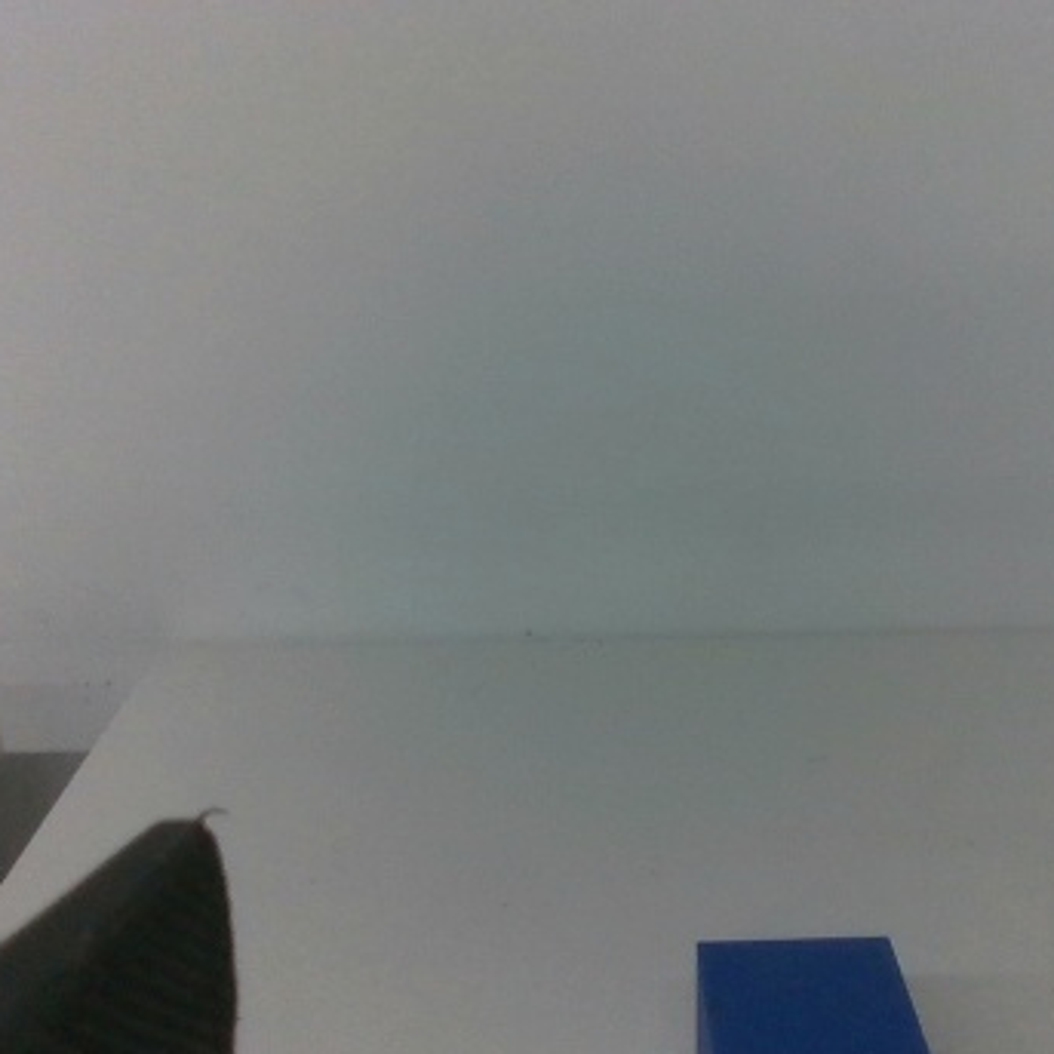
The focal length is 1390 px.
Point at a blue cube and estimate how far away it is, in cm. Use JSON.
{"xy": [812, 1040], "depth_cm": 33.0}
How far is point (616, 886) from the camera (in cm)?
47.6
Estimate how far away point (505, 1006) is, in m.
0.420
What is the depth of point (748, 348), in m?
0.604
